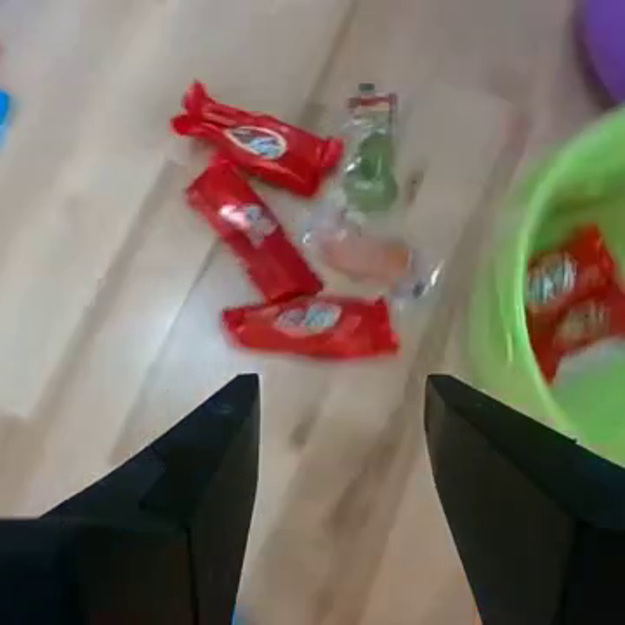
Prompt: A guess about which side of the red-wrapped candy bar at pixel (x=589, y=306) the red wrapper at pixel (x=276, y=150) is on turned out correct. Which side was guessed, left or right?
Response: left

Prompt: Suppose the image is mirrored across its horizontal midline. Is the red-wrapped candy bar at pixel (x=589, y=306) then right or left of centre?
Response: right

